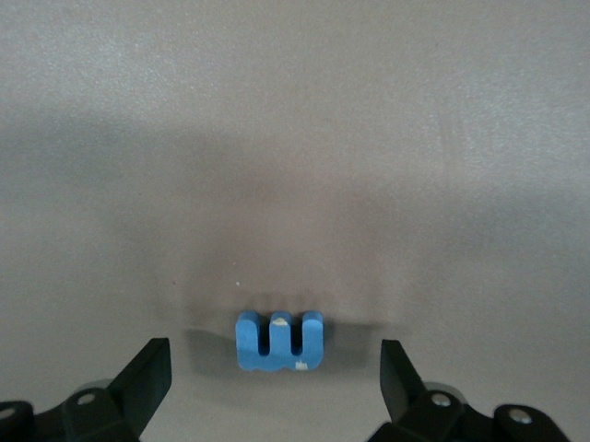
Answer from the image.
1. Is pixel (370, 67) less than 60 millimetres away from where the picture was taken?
No
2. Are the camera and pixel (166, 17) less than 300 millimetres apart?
Yes
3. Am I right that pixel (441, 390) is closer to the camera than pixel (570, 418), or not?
Yes
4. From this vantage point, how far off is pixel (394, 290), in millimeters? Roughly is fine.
Around 149 millimetres
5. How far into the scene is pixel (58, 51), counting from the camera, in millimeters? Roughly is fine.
Around 133 millimetres
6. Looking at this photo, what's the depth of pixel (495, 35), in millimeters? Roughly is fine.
Around 127 millimetres
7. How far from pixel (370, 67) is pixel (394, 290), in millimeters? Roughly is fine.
Around 88 millimetres
